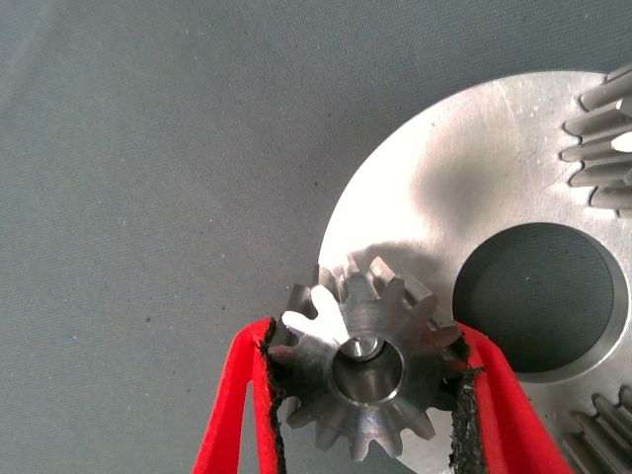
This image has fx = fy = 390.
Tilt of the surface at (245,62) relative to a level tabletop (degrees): 0
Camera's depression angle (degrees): 79
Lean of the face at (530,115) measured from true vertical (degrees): 88
